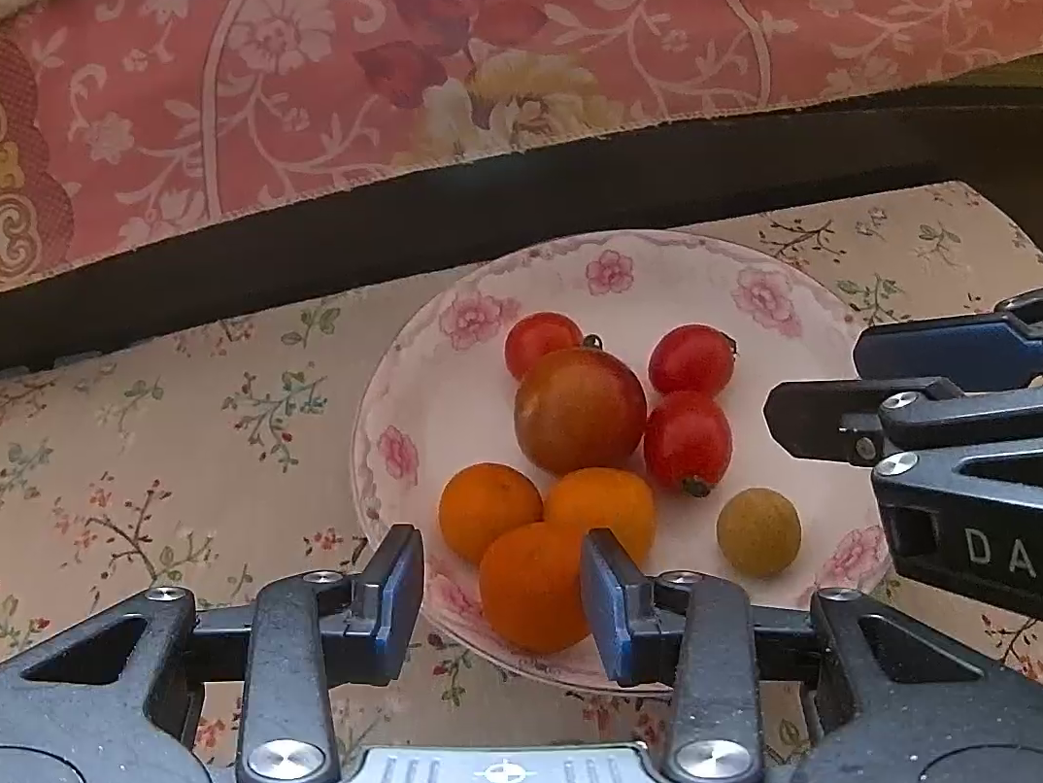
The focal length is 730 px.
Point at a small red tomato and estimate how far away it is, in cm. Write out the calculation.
Pixel: (687, 447)
Edges: (674, 488), (703, 395)
Size in the image = sqrt((703 - 674)^2 + (488 - 395)^2) = 97 px
True size: about 3.1 cm
Distance from the camera = focal length * true size / size in the image = 730 * 3.1 / 97 = 23.3 cm
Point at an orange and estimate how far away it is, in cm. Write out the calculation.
Pixel: (611, 499)
Edges: (558, 482), (656, 527)
Size in the image = sqrt((656 - 558)^2 + (527 - 482)^2) = 108 px
True size: about 3.2 cm
Distance from the camera = focal length * true size / size in the image = 730 * 3.2 / 108 = 21.6 cm
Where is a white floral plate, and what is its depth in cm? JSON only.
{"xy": [438, 393], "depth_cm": 26.0}
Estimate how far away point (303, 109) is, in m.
0.28
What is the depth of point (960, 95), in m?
0.31
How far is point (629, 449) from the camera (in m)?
0.23
